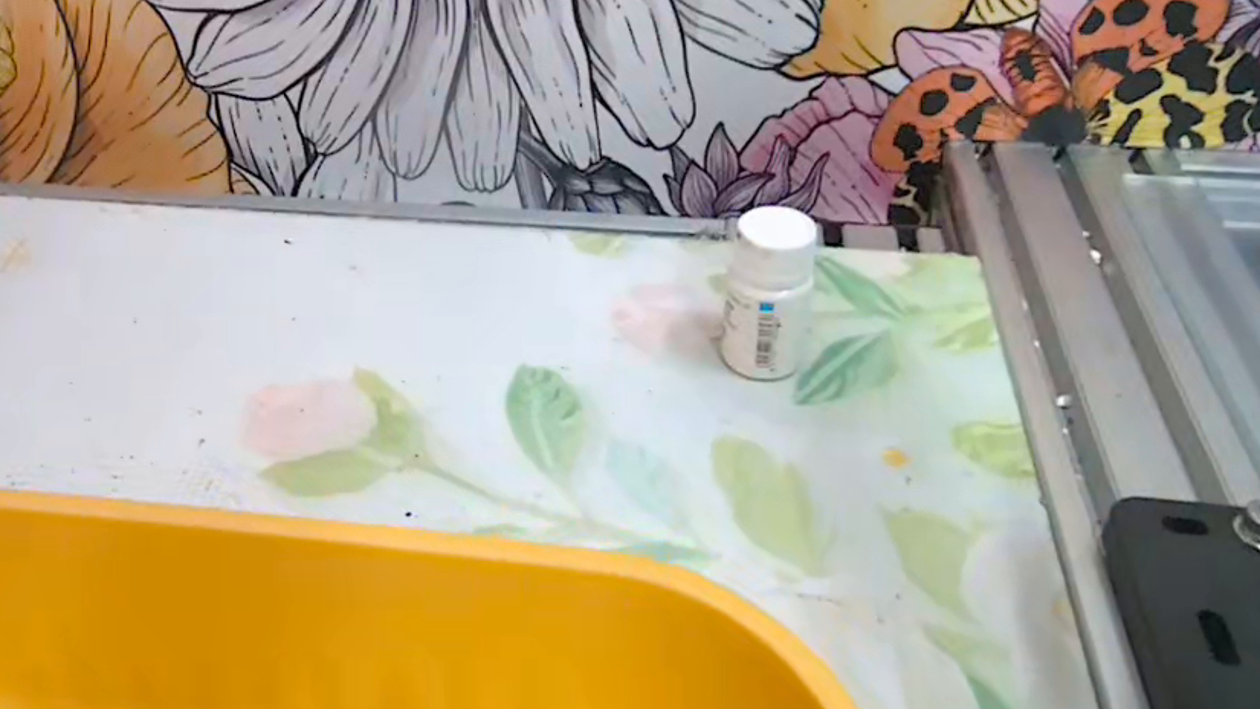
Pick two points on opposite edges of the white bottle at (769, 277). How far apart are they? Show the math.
Physical size ≈ 5.4 cm
Endpoints: (755, 379), (779, 207)
Size in the image = sqrt((779 - 755)^2 + (379 - 207)^2) = 174 px
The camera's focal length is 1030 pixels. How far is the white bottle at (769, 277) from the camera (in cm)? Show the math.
Depth = focal length * physical size / size in the image = 1030 * 5.4 / 174 = 32.0 cm
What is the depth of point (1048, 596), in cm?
27.3
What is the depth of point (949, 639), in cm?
26.5
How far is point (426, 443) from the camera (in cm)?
33.4
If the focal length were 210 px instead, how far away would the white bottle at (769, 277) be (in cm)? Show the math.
Depth = focal length * physical size / size in the image = 210 * 5.4 / 174 = 6.5 cm
